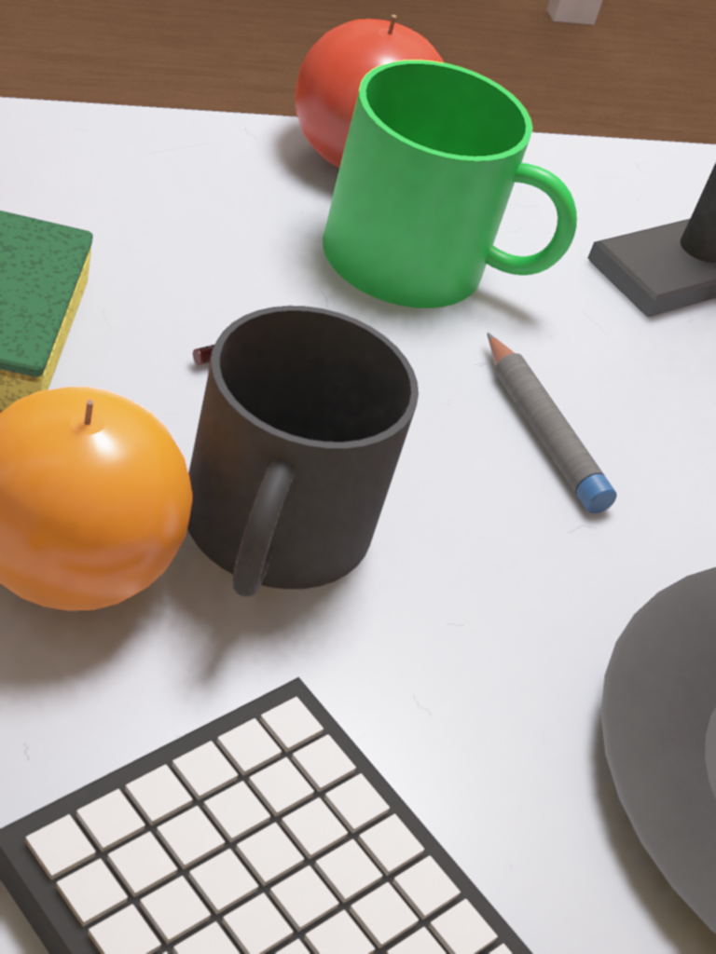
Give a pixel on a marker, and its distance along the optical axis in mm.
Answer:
[552, 429], 692 mm

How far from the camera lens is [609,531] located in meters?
0.67

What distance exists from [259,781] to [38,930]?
0.09 metres

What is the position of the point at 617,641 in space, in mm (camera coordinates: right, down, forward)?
(103, 65, 604)

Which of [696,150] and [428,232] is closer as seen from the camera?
[428,232]

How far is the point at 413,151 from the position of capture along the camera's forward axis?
69.5cm

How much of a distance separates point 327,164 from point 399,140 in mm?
139

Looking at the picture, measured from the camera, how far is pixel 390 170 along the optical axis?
0.71m

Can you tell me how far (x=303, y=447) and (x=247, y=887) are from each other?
0.16m

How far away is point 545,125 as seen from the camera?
7.650 ft

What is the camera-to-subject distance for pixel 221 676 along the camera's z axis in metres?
0.57

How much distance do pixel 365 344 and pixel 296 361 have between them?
0.03 m

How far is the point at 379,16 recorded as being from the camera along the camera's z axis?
8.074 ft

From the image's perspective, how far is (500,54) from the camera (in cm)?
245.9

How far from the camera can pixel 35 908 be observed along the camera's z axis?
0.47m

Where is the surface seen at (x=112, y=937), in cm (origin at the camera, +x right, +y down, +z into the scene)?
(-7.6, 14.3, 46.9)

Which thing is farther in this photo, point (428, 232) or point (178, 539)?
point (428, 232)
